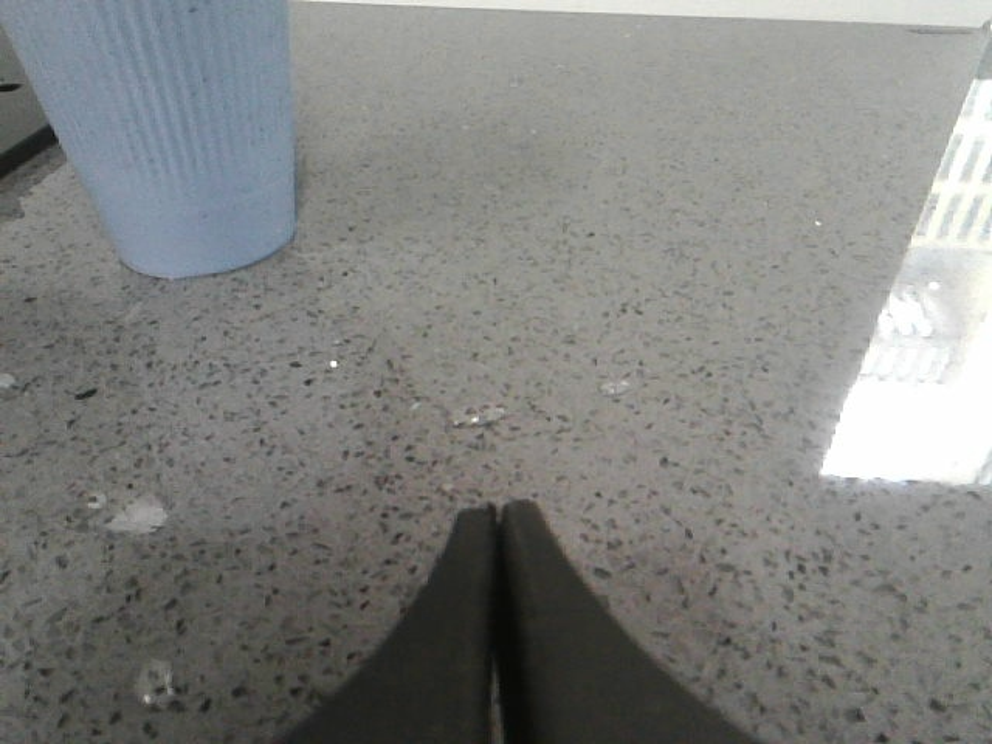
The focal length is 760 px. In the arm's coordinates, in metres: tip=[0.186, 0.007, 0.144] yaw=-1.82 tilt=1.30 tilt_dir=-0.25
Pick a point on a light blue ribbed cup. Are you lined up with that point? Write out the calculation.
Light blue ribbed cup: at (166, 96)
Spot straight below the gripper: (509, 678)
Offset right in the picture ≈ -0.083 m
Offset up in the picture ≈ 0.124 m
Picture right, in the arm's axes = (cos(yaw), sin(yaw)) = (cos(-1.82), sin(-1.82)) = (-0.247, -0.969)
Picture up, in the arm's axes = (-sin(yaw), cos(yaw)) = (0.969, -0.247)
Move = offset right × picture right + offset up × picture up = -0.083 × (-0.247, -0.969) + 0.124 × (0.969, -0.247) = (0.141, 0.050) m
Goal = tip + move = (0.186, 0.007) + (0.141, 0.050) = (0.327, 0.057) m
Distance to move = √(0.141² + 0.050²) = 0.150 m
Lined up (within 0.02 m)? 0.150 ≥ 0.02, so no
